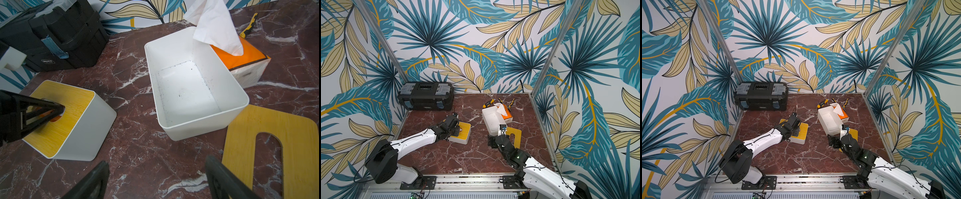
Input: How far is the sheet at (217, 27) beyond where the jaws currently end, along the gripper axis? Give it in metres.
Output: 0.163
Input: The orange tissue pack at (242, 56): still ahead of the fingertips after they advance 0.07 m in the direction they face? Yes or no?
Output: yes
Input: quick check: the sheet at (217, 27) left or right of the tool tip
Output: right
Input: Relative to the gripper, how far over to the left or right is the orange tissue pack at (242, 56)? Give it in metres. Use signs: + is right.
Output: +0.155
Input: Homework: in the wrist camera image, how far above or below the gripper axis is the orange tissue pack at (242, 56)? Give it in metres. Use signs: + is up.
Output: +0.059
